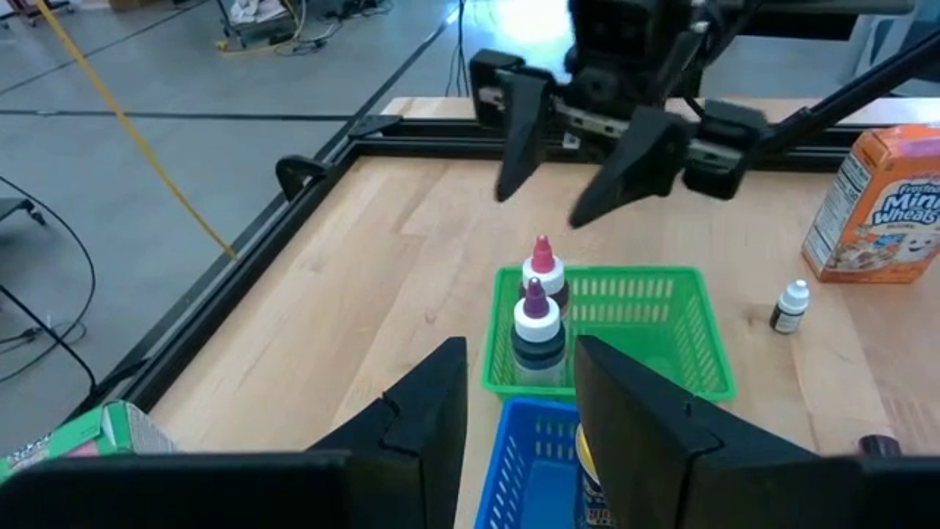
> Suppose the gripper doesn't move. Would the pink-tipped red bottle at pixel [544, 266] need to move left to come in line with it?
[a] No [b] Yes
[b] Yes
> Which one, the carton at pixel [873, 240] or the green basket at pixel [638, 306], is farther from the gripper's fingertips?
[a] the green basket [b] the carton
[b] the carton
> do the fingertips undershoot the pink-tipped red bottle when the gripper goes 300 millimetres forward?
[a] Yes [b] No
[b] No
